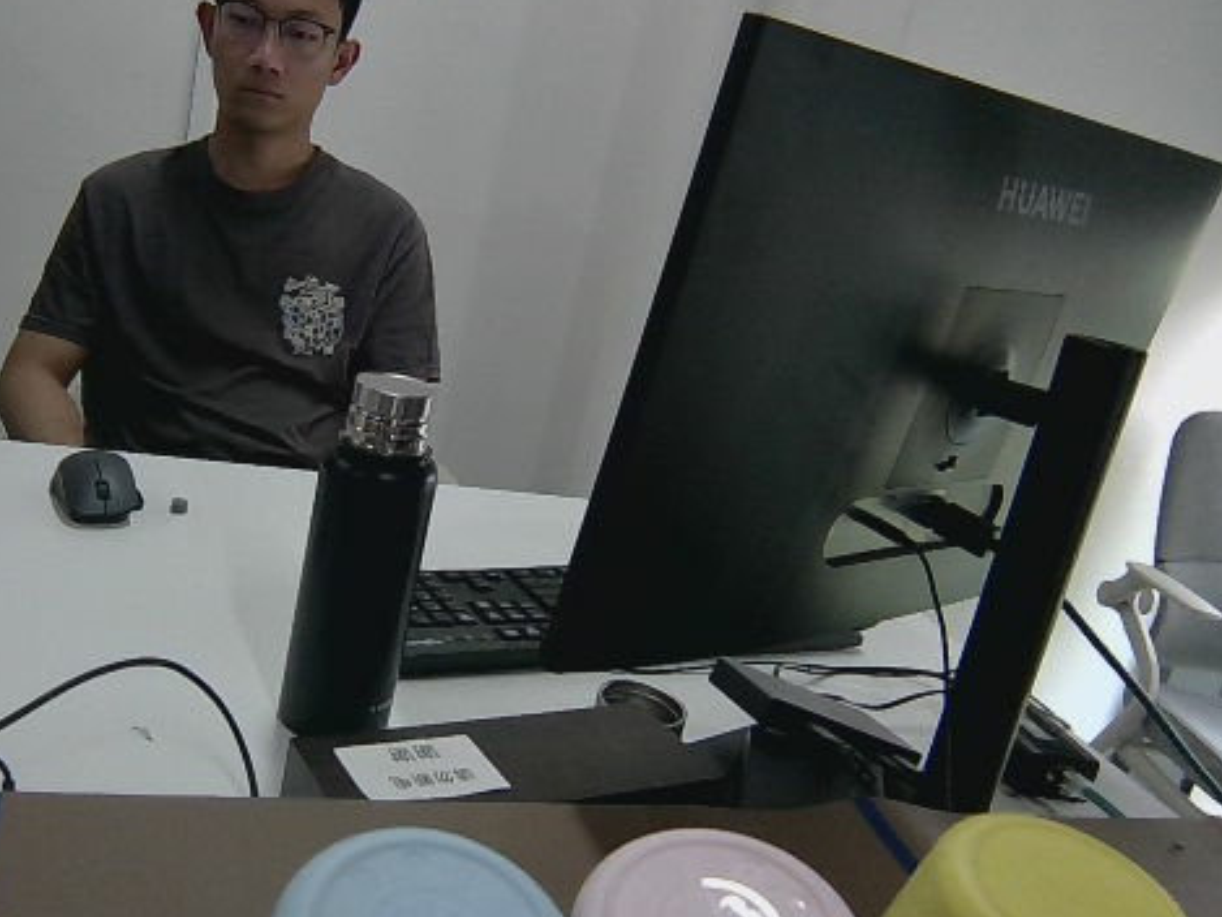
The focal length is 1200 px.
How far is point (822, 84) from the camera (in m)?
0.517
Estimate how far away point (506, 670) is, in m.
0.876
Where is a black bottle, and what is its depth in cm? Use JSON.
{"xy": [376, 483], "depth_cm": 68.8}
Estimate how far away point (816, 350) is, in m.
0.589
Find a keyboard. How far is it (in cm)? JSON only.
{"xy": [475, 618], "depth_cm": 90.4}
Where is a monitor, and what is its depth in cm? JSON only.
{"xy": [897, 230], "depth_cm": 58.7}
